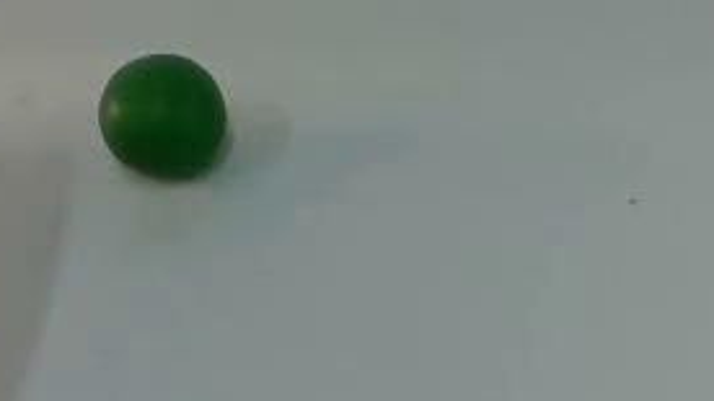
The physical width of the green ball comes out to 1.7 inches.
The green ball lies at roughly 22.0 inches from the camera.
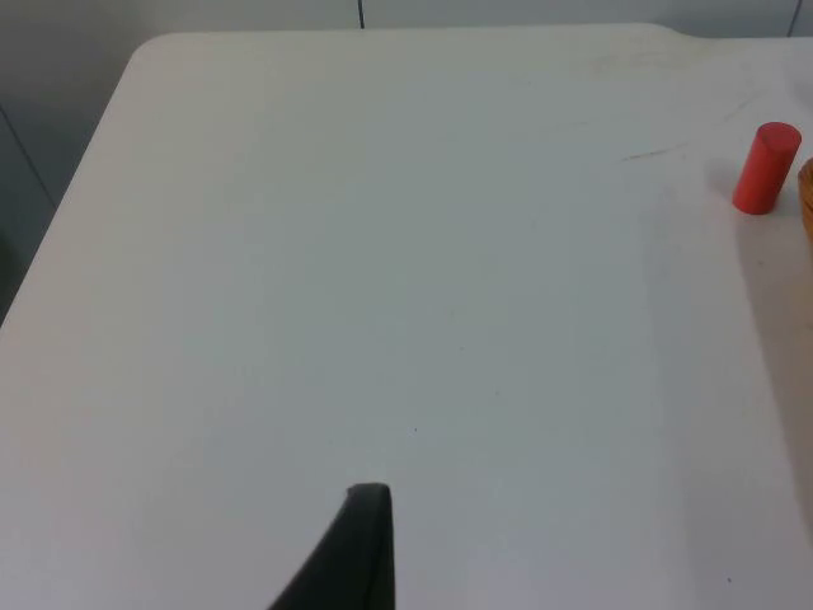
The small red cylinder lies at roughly 21.2 inches from the camera.
